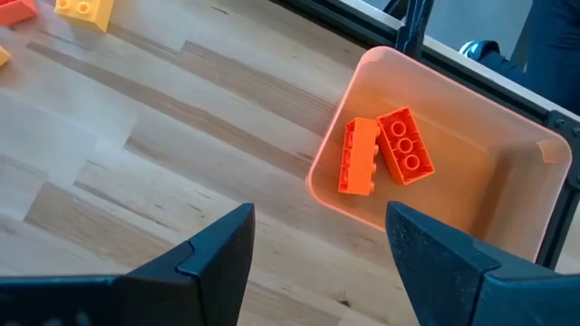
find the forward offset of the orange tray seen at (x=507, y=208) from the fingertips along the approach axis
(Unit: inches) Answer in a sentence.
That'd be 5.6 inches.
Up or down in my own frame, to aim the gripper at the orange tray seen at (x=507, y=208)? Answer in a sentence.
You'd move down.
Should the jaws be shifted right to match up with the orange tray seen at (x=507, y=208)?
Yes
